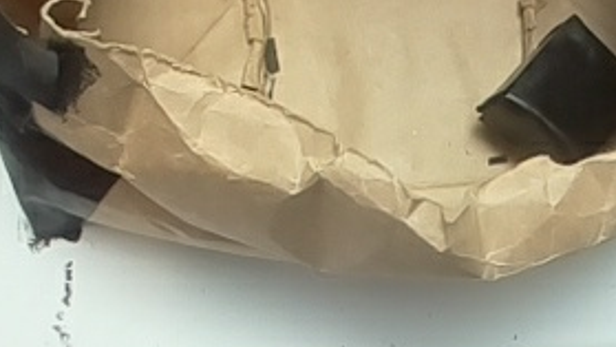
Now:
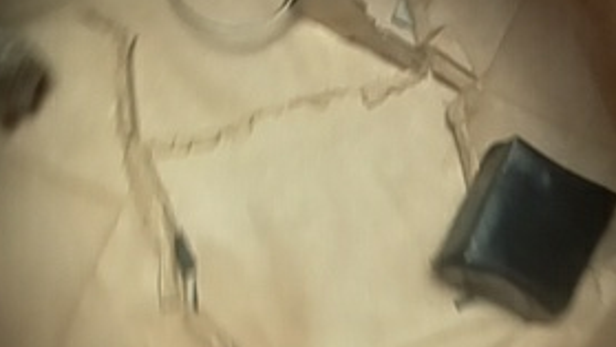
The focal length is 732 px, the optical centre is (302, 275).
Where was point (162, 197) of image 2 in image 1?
[265, 7]
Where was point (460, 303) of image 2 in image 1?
[493, 161]
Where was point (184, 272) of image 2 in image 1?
[267, 72]
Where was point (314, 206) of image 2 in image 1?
[389, 48]
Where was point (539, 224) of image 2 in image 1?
[579, 88]
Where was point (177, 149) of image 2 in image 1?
out of view
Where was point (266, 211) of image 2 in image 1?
[348, 41]
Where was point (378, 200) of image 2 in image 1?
[445, 56]
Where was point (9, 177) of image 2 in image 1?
out of view
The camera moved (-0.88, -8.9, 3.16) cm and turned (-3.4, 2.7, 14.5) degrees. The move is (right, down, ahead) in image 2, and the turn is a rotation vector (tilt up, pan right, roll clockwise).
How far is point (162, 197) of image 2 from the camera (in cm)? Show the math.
In image 1: (265, 7)
Lens distortion: small
With the camera's turn undone = (265, 7) rotated by (3.4, -2.7, -14.5) degrees = (156, -22)
Shift in y = -22 - 197 = -219 px
Pixels from centre = -22 - 275 = -297 px
Depth = (focal length * move down - pixels from centre * move ahead) / shift = (732 * (-8.9) - (-297) * 3.16) / (-219) = (-6514.8 - (-938.52)) / (-219) = -5576.28 / (-219) = 25.5 cm
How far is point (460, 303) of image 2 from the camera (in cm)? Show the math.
In image 1: (493, 161)
Lens distortion: small
With the camera's turn undone = (493, 161) rotated by (3.4, -2.7, -14.5) degrees = (419, 78)
Shift in y = 78 - 303 = -225 px
Pixels from centre = 78 - 275 = -197 px
Depth = (focal length * move down - pixels from centre * move ahead) / shift = (732 * (-8.9) - (-197) * 3.16) / (-225) = (-6514.8 - (-622.52)) / (-225) = -5892.28 / (-225) = 26.2 cm
